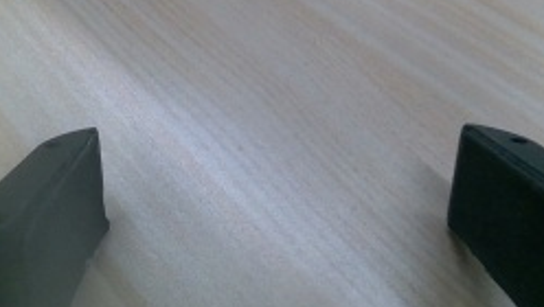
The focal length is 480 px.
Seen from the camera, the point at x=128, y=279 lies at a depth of 9.9 centimeters.
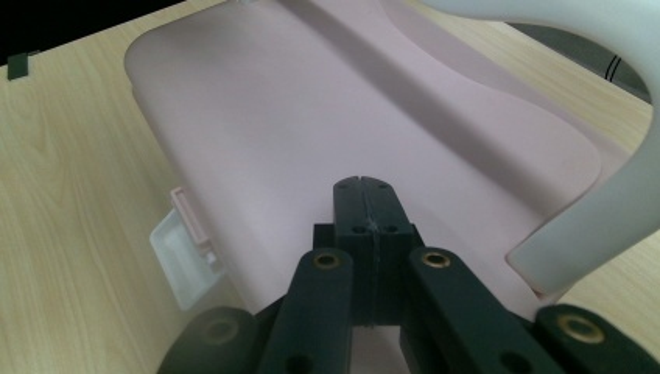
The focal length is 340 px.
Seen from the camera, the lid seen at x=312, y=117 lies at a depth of 12.6 centimeters.
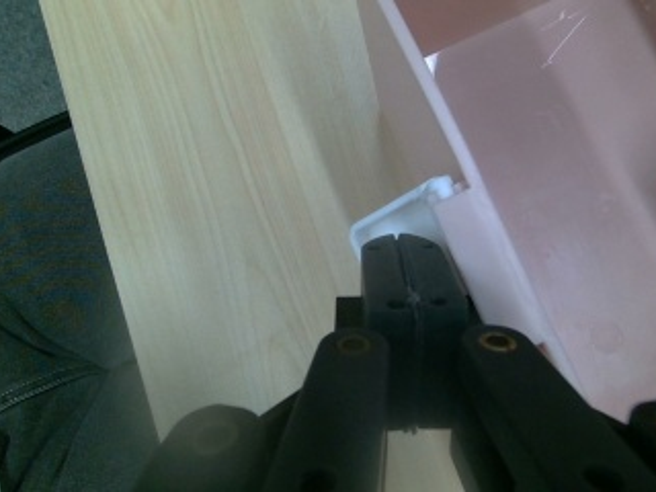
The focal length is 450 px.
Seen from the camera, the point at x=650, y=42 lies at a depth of 19.5 centimeters.
